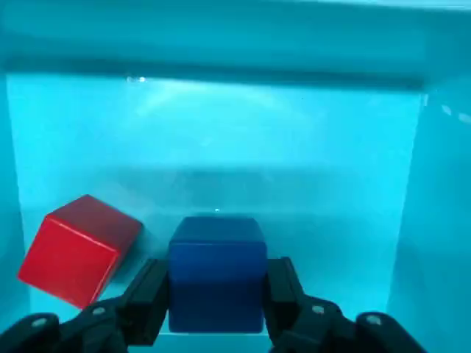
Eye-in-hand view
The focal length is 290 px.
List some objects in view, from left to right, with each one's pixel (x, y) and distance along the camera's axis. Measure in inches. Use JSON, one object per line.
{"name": "red cube", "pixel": [77, 247], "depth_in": 6.6}
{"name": "blue plastic bin", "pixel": [343, 130], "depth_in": 8.4}

